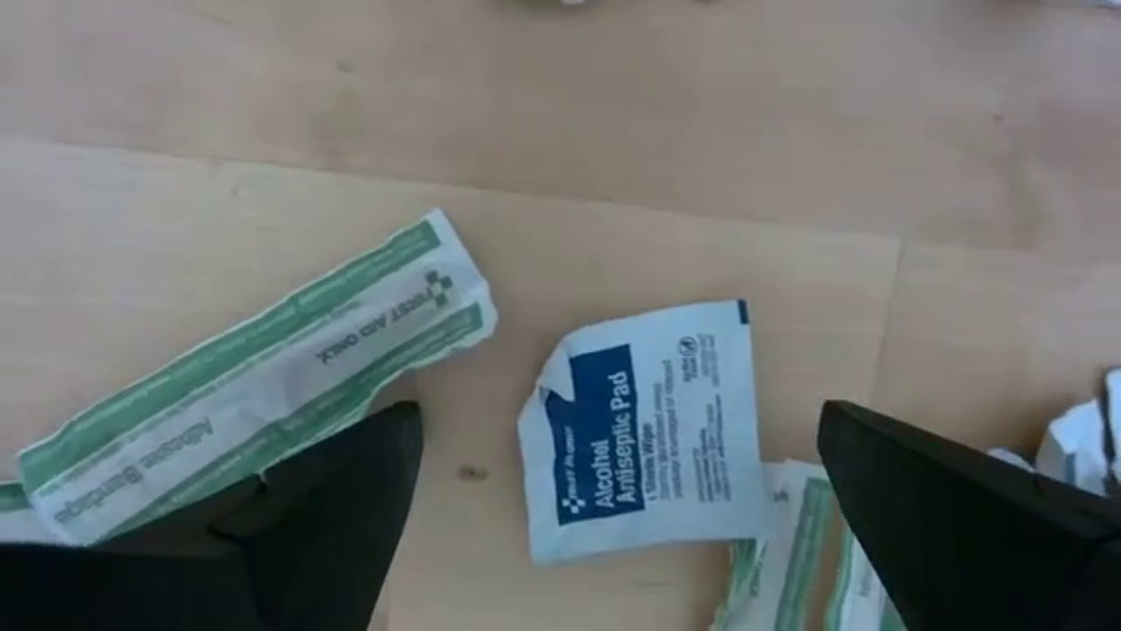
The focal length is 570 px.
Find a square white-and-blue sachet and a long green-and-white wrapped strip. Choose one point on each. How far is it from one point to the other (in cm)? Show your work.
Square white-and-blue sachet: at (647, 430), depth ≈ 11.3 cm
Long green-and-white wrapped strip: at (263, 395), depth ≈ 10.2 cm
Difference in the image plane ≈ 7.1 cm
Depth difference = 11.3 - 10.2 = 1.1 cm
Distance = √(difference in the image plane² + depth difference²) = √(7.1² + 1.1²) = 7.2 cm
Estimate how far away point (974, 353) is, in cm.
12.4
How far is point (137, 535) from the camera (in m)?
0.060
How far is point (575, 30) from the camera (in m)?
0.101
